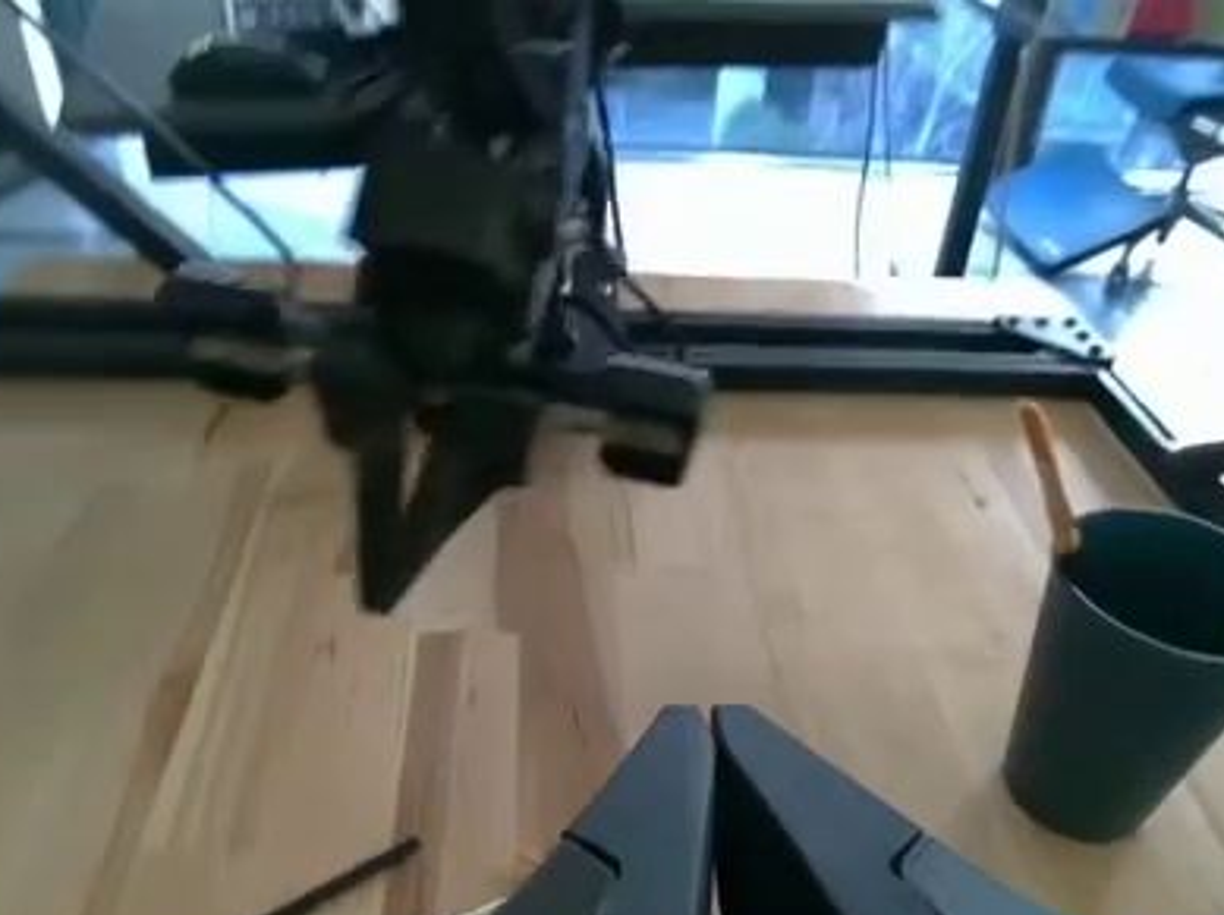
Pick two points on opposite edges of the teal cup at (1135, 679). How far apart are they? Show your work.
Real size: about 12.3 cm
Endpoints: (1060, 830), (1212, 526)
Apparent size = sqrt((1212 - 1060)^2 + (830 - 526)^2) = 340 px
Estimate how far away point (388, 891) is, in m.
0.346
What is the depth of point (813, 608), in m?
0.479
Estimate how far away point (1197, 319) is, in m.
2.858
